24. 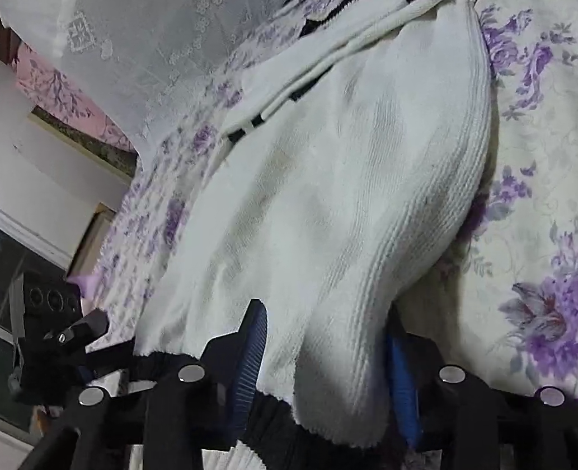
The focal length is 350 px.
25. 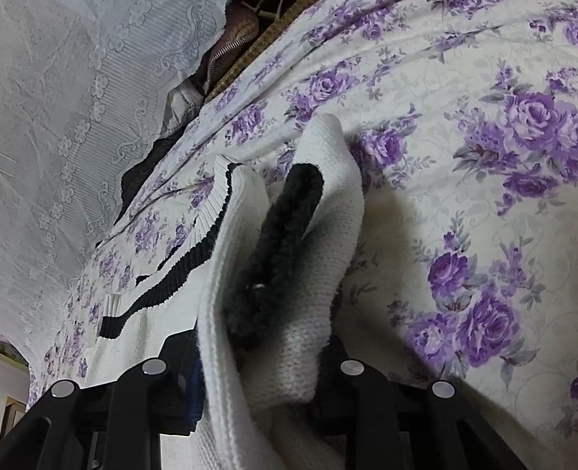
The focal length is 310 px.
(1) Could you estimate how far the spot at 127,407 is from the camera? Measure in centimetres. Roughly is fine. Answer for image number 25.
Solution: 6 cm
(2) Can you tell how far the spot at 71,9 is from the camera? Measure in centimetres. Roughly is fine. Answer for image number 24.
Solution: 81 cm
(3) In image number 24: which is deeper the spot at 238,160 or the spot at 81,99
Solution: the spot at 81,99
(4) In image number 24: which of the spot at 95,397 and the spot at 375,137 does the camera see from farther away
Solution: the spot at 375,137
